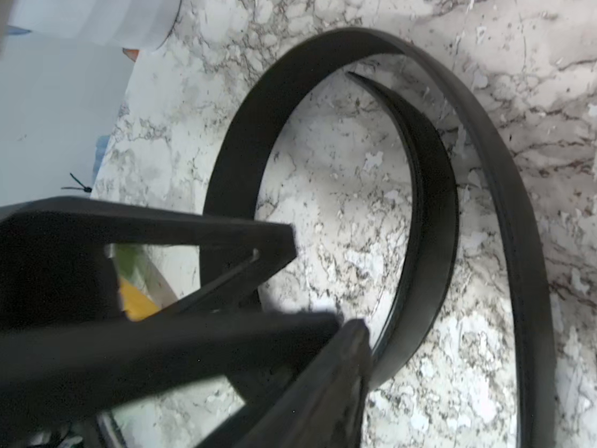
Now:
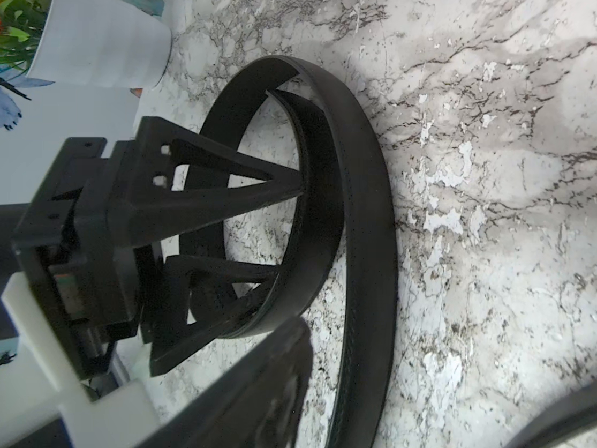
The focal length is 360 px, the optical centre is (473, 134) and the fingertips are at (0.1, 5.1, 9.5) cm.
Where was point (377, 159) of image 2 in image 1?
[517, 189]
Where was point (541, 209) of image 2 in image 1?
out of view
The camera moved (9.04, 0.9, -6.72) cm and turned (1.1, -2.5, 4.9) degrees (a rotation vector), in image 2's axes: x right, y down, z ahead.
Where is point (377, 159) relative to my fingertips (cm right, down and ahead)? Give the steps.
Match in image 1: (517, 189)
Lens distortion: small
Corrected for the turn = (517, 189) rotated by (-1.1, 2.5, -4.9) degrees = (538, 192)
Disparity in x = 538 − 377 = 161 px
Pixels from centre = 538 − 473 = 65 px
Depth = (focal length × move right − pixels from centre × move ahead) ÷ disparity = (360 × 9.04 − 65 × (-6.72)) ÷ 161 = (3254.4 − (-436.8)) ÷ 161 = 3691.2 ÷ 161 = 22.9 cm
Right of the camera = (x − centre x) × depth ÷ focal length = (377 − 473) × 22.9 ÷ 360 = -6.1 cm
Down from the camera = (y − centre y) × depth ÷ focal length = (159 − 134) × 22.9 ÷ 360 = 1.6 cm
From the fingertips = (right, down, depth) − fingertips = (-6.1, 1.6, 22.9) − (0.1, 5.1, 9.5) = (-6.2, -3.5, 13.4) cm
Between the fingers? no
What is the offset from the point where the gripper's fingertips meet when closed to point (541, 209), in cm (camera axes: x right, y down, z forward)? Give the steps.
Match in image 1: out of view, so can't triangulate
Depth by eye ≈ 16.8 cm
Right of the camera ≈ 3.2 cm
Down from the camera ≈ 3.3 cm
From the fingertips = (right, down, depth) − fingertips = (3.2, 3.3, 16.8) − (0.1, 5.1, 9.5) = (3.1, -1.8, 7.3) cm
Between the fingers? no
